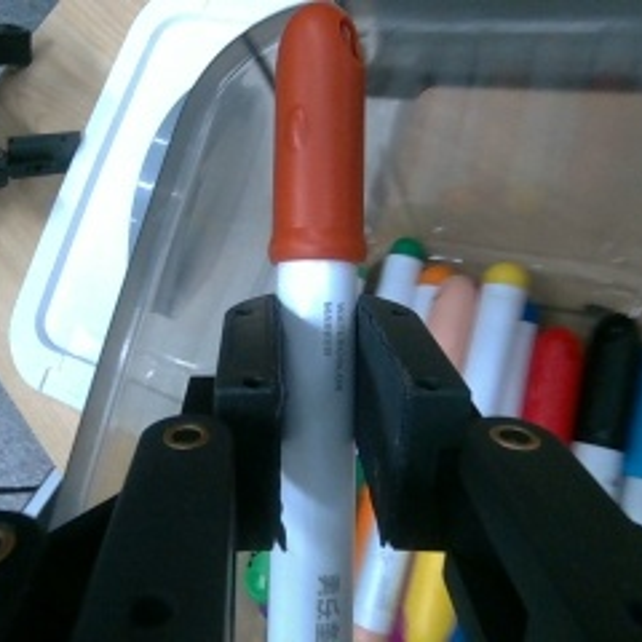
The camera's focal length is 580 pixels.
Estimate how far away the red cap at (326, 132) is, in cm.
10.8
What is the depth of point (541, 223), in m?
0.232
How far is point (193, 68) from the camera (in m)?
0.315
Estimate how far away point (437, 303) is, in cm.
21.4
